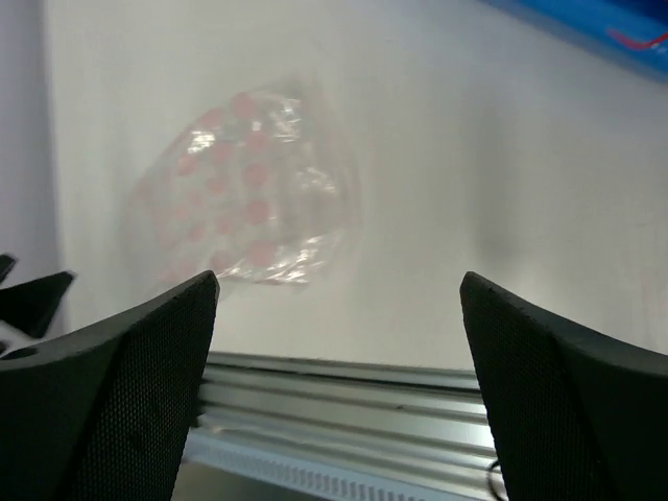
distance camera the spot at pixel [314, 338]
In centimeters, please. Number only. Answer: 46.9
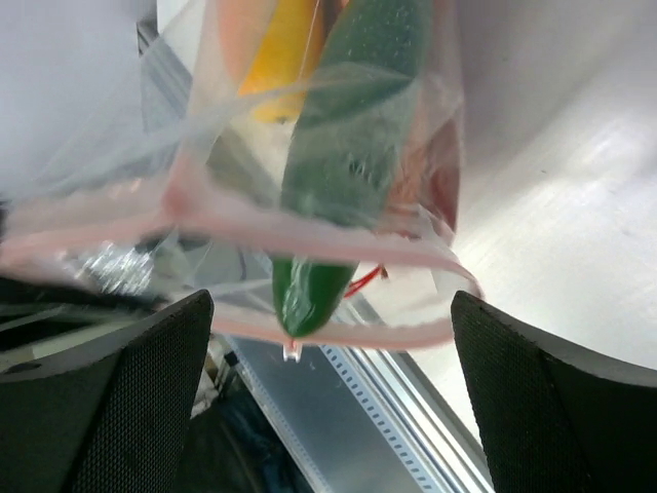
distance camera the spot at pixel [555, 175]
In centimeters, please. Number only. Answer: 23.5
